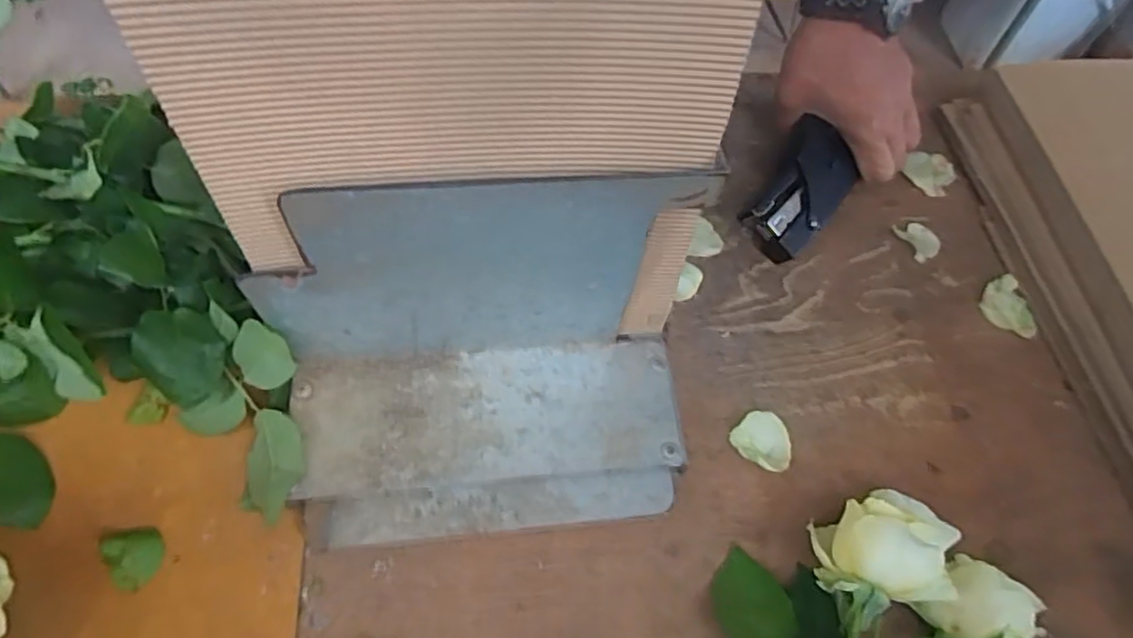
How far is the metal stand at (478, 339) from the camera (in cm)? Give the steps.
Edges: (237, 283), (675, 283)
Actual span ≈ 20.9 cm
Span in pixels = 675 - 237 = 438 px
Focal length ≈ 670 px
Depth = focal length × actual span / span in pixels = 670 × 20.9 / 438 = 32.0 cm
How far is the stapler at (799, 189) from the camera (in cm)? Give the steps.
Edges: (841, 135), (758, 245)
Actual span ≈ 9.8 cm
Span in pixels = √((841 - 758)² + (245 - 135)²) = 138 px
Depth = focal length × actual span / span in pixels = 670 × 9.8 / 138 = 47.6 cm
